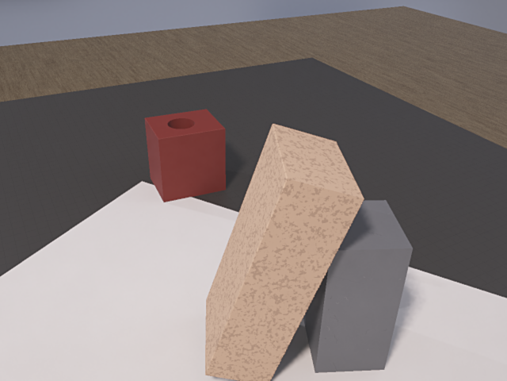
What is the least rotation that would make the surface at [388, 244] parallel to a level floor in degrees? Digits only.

1

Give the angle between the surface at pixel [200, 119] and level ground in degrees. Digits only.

0

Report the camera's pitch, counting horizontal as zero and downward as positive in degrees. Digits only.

31

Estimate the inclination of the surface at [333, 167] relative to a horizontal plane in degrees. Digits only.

17

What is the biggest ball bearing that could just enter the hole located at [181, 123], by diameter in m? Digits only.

0.03

